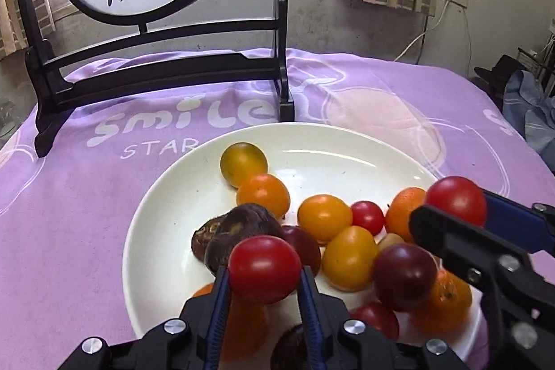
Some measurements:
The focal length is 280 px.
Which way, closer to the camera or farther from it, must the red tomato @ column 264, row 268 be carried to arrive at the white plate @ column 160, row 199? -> farther
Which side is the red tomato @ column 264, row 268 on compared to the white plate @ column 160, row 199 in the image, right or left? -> right
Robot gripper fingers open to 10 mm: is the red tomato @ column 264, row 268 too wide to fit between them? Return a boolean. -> true
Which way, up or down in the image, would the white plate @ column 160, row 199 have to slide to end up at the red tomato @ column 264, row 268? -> down
